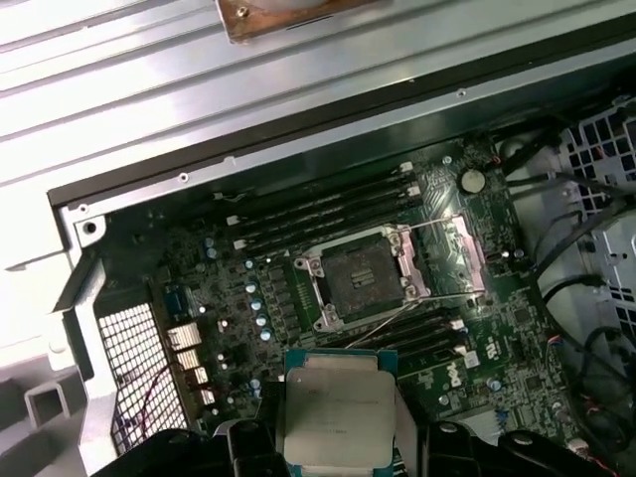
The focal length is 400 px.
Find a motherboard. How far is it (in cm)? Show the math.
Location: (396, 253)
Endpoints: (181, 365), (528, 287)
Size in pixels = sqrt((528 - 181)**2 + (365 - 287)**2) = 356 px
True size ~ 29.5 cm
Depth = focal length * true size / size in pixels = 400 * 29.5 / 356 = 33.1 cm
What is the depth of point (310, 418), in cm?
15.2
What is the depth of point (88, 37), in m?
0.357
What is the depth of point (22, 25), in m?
0.358
